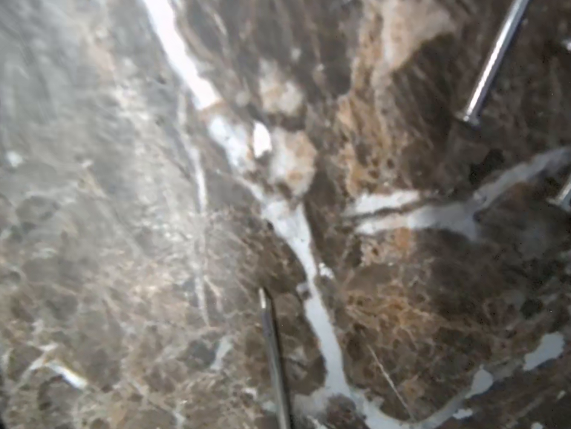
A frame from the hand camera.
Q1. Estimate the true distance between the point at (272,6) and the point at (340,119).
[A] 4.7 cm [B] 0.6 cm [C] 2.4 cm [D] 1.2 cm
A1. [C]

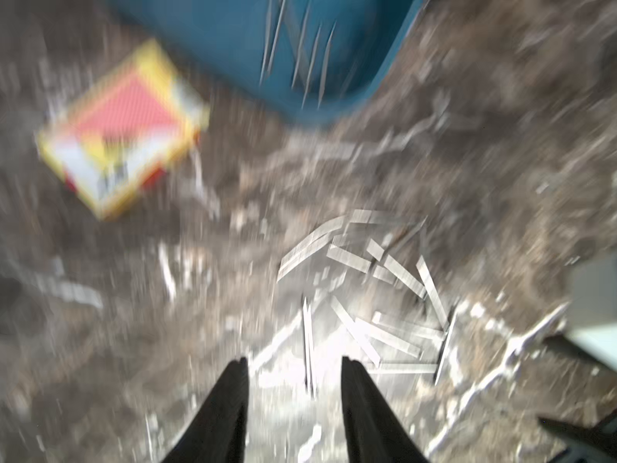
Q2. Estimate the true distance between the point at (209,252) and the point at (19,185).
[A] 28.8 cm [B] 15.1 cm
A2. [B]

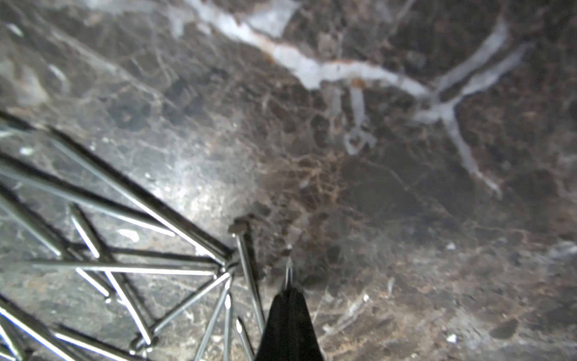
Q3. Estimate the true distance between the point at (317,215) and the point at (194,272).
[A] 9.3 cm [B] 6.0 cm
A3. [B]

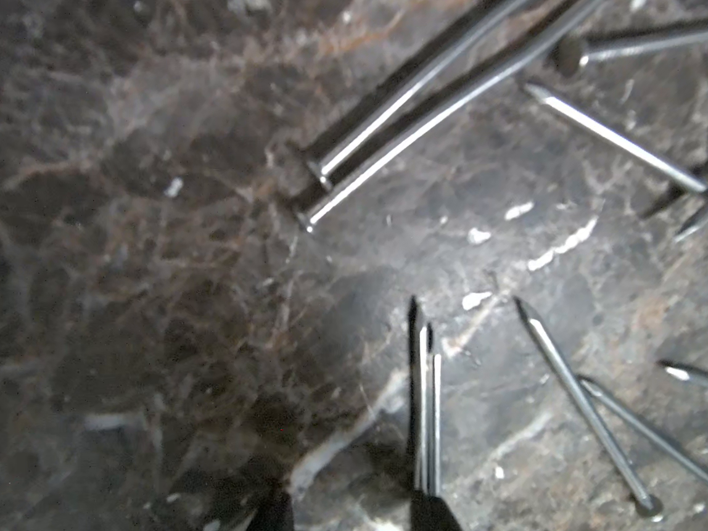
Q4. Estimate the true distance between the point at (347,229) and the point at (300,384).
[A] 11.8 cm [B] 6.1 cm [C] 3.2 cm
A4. [C]

